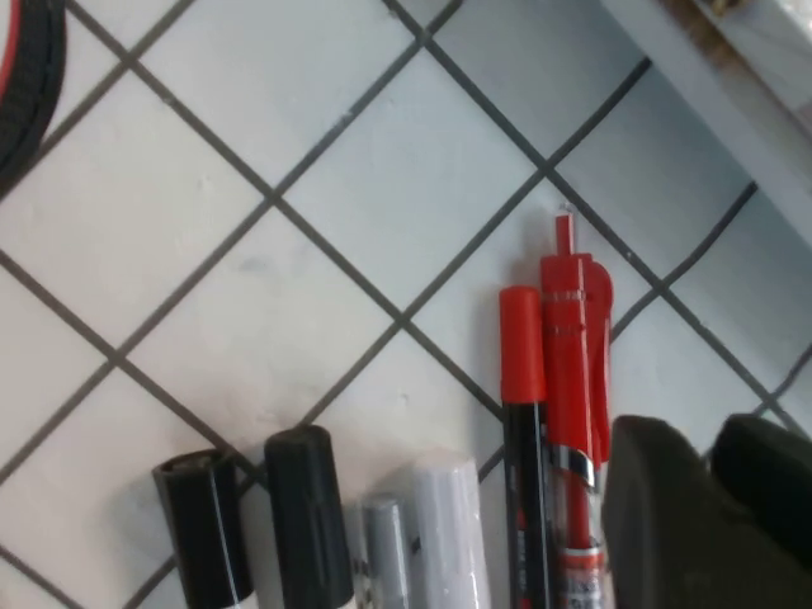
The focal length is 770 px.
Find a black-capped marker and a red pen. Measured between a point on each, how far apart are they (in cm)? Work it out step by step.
Black-capped marker: at (196, 482), depth: about 15.6 cm
Red pen: at (576, 286), depth: about 17.0 cm
Offset across the image: about 9.0 cm
Depth offset = 17.0 - 15.6 = 1.4 cm
Straight-line distance = sqrt(offset across the image^2 + depth offset^2) = sqrt(9.0^2 + 1.4^2) = 9.1 cm
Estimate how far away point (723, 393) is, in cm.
18.6
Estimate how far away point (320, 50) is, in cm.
16.5
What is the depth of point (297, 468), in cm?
15.8
